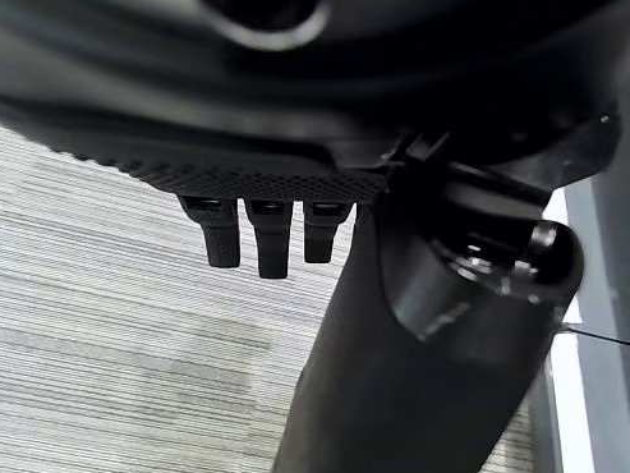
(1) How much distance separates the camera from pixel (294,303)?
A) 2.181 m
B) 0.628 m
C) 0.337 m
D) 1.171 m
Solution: B
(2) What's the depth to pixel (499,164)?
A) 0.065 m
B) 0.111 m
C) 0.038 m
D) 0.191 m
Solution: A
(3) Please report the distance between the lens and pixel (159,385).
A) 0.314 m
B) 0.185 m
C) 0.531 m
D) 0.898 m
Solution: C
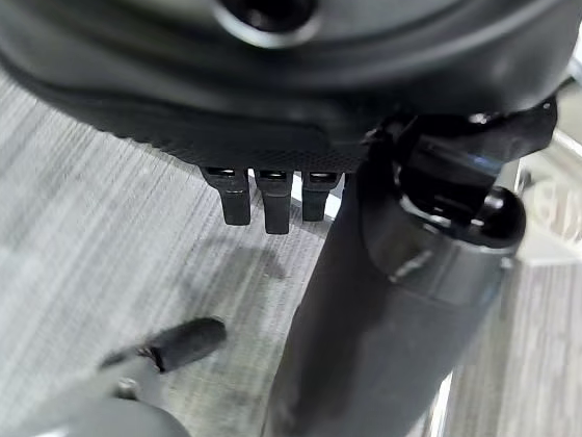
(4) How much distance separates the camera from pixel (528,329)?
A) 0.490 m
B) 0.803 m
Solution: B
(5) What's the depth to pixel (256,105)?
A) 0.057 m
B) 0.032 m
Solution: A
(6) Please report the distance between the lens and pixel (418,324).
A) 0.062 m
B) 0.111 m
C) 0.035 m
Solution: A
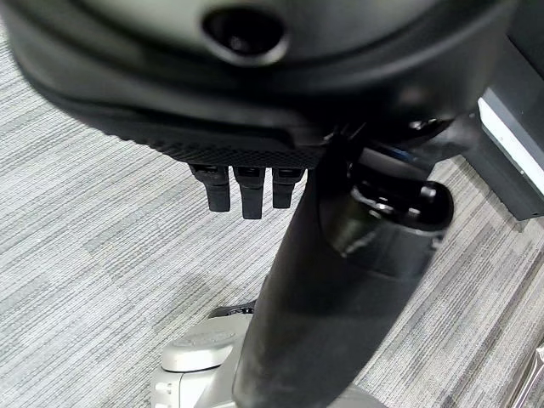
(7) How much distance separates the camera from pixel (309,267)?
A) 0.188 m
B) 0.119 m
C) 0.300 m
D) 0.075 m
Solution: D
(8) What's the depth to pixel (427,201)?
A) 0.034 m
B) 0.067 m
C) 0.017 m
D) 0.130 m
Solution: B
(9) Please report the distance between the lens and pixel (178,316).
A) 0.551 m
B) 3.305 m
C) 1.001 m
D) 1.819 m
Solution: A
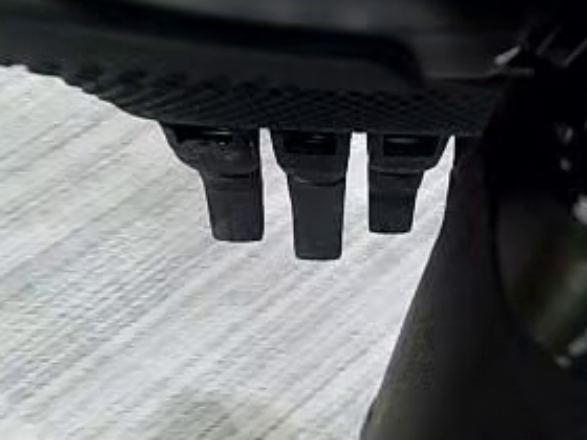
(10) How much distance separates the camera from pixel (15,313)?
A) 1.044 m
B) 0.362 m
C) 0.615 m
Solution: C
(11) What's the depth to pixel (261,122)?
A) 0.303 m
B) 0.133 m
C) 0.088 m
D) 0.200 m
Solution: C
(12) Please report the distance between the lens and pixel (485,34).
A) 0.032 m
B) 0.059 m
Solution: B
